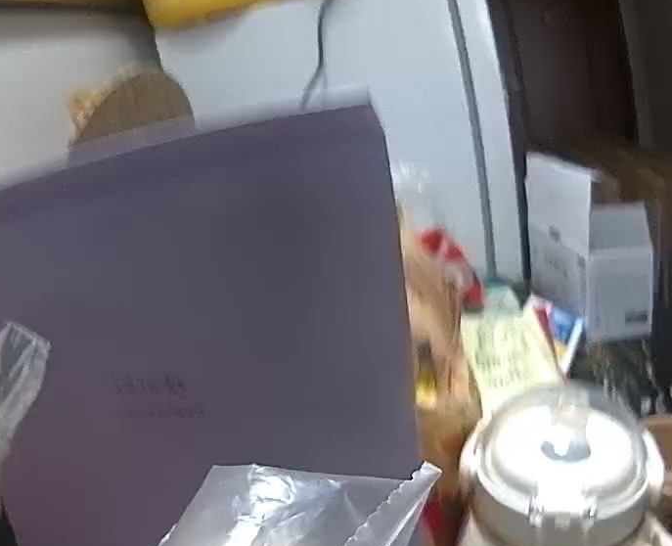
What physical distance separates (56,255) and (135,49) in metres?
0.865

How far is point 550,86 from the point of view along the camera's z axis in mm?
3423

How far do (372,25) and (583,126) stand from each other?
305.0 cm

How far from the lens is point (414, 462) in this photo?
23.5 centimetres

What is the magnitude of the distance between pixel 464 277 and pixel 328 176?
0.464m

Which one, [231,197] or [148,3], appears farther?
[148,3]

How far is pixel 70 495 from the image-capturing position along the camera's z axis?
0.861 ft

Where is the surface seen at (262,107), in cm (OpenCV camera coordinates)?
(-10.3, -25.6, 89.6)

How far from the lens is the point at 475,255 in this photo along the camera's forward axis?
2.969 feet

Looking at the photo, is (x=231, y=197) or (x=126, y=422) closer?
(x=231, y=197)

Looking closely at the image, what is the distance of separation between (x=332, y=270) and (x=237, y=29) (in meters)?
0.754

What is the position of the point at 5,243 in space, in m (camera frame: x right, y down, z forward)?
(-0.147, -0.019, 0.244)

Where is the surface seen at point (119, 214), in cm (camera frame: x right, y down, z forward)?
(-8.6, -2.6, 23.3)

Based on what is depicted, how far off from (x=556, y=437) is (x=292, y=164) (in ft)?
0.483

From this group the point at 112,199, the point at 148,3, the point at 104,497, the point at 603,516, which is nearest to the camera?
the point at 603,516

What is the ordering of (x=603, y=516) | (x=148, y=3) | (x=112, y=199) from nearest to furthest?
(x=603, y=516), (x=112, y=199), (x=148, y=3)

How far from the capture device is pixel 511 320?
570 mm

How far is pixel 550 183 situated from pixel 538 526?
58.4 centimetres

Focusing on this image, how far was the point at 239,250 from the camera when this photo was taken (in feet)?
0.755

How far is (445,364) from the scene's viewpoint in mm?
234

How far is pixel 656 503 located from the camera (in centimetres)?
21.9

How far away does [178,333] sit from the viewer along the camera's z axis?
24.0 centimetres

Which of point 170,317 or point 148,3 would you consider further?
point 148,3
